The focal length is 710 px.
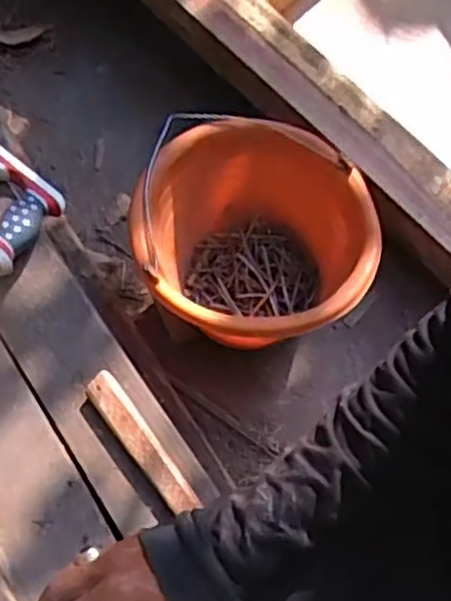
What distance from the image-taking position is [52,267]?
788 millimetres

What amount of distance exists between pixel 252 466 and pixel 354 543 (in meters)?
0.314

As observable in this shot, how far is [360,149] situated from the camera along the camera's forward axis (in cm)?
85.5

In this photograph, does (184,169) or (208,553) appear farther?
(184,169)

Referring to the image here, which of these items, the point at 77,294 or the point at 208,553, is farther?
the point at 77,294

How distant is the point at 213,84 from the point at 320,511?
67.2 cm

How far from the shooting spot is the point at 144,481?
0.679m

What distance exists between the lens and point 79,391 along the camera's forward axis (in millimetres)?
734

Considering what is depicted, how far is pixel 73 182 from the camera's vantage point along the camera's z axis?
3.220ft

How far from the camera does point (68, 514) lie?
2.035 feet

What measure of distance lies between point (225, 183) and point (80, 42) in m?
0.359

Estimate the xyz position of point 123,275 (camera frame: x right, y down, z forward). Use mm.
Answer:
(-132, -28, 933)

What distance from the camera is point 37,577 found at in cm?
58.1

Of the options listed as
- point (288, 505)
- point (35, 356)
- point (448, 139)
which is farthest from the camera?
point (448, 139)

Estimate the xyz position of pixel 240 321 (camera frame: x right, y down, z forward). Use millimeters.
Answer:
(14, 24, 714)

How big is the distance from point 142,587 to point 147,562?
18 millimetres

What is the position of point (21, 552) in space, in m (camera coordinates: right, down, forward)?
(-0.181, 0.222, 0.598)

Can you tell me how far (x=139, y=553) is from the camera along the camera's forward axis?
439mm

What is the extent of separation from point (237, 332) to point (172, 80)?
1.384 feet

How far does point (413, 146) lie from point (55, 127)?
18.39 inches

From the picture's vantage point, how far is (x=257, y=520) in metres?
0.431

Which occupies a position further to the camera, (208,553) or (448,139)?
(448,139)

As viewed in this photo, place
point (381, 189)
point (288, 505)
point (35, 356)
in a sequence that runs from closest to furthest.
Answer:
point (288, 505) < point (35, 356) < point (381, 189)
